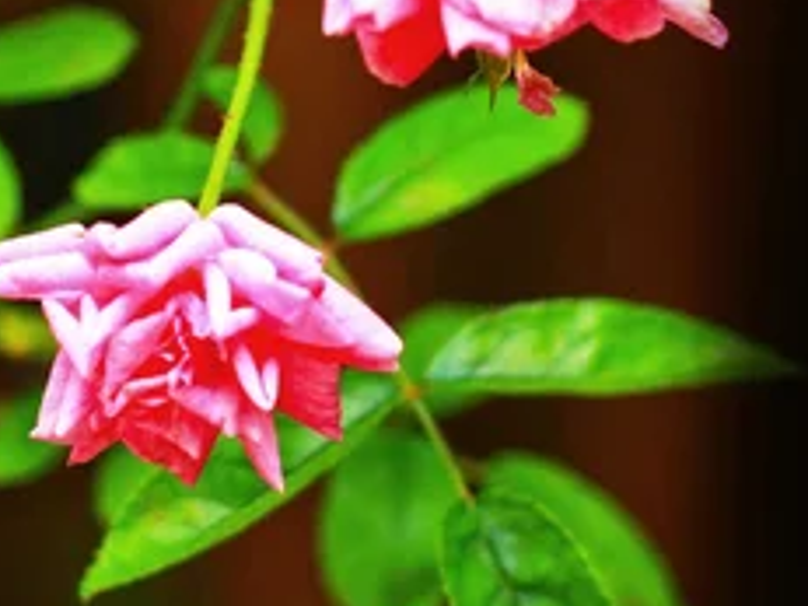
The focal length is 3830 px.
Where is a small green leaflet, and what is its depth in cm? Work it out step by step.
Position in the image: (596, 352)
Endpoints: (442, 348), (788, 366)
Size in pixels = √((788 − 442)² + (366 − 348)²) = 346 px
Physical size ≈ 3.8 cm
Depth = focal length × physical size ÷ size in pixels = 3830 × 3.8 ÷ 346 = 42.1 cm
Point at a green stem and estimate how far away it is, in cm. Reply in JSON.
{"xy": [243, 82], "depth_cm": 38.0}
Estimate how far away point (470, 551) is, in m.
0.401
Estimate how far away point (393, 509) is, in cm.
46.4
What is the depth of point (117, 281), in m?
0.356
